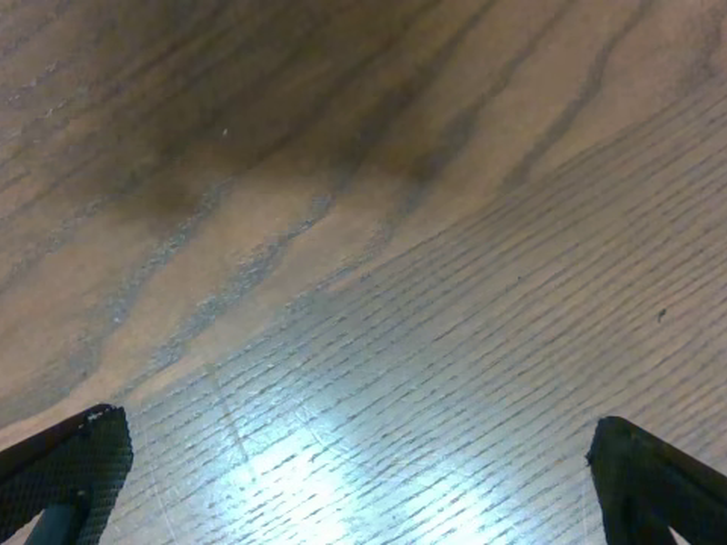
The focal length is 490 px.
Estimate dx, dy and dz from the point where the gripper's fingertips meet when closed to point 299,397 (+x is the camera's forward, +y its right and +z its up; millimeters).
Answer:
(71, -20, -8)

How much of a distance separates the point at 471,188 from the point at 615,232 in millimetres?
52

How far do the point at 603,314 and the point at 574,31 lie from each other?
0.09 metres

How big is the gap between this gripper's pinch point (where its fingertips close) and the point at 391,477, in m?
0.09

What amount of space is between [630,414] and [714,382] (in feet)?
0.10

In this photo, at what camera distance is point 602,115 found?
0.16 m

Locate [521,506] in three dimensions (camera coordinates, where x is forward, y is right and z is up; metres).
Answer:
(0.178, 0.057, -0.085)

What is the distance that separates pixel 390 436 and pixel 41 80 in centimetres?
15.8

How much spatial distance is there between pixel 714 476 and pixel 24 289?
18.1 cm

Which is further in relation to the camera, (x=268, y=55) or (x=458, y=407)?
(x=458, y=407)

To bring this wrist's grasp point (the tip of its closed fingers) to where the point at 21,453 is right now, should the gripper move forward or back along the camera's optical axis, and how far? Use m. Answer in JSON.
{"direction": "back", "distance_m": 0.020}

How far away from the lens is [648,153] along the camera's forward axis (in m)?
0.16

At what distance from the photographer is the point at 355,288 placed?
0.16 meters

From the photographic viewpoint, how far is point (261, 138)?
152 millimetres

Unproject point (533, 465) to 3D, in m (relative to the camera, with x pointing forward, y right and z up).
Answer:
(0.176, 0.061, -0.069)

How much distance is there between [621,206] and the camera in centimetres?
16.4

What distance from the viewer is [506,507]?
17.7 cm

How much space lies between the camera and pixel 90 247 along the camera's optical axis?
6.05 inches

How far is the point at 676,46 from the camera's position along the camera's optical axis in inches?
6.18

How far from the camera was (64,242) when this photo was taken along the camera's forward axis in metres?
0.15

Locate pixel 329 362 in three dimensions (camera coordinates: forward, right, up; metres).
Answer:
(0.165, -0.011, -0.030)

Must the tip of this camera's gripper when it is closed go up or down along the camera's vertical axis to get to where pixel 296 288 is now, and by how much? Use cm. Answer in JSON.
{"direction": "up", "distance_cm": 2.9}

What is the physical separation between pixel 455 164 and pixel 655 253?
7.6cm
